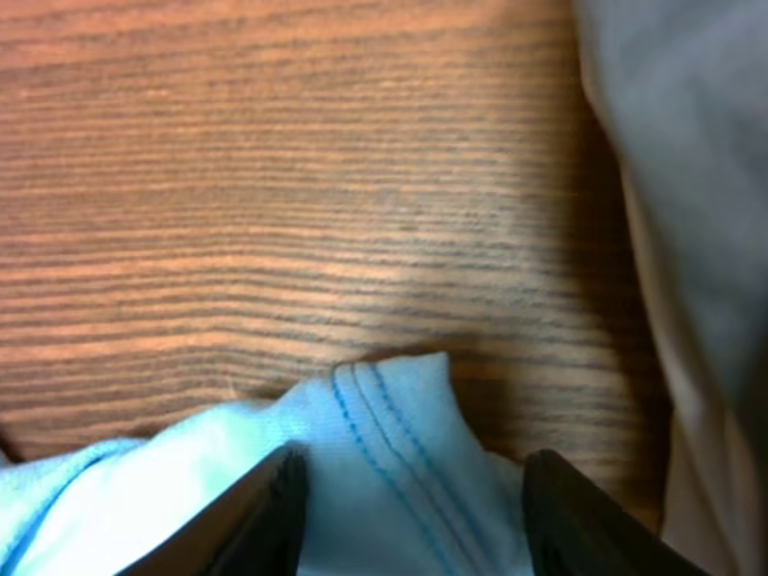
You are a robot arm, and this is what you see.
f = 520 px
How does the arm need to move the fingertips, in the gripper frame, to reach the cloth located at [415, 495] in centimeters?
0.1 cm right / 0.8 cm down / 0.3 cm forward

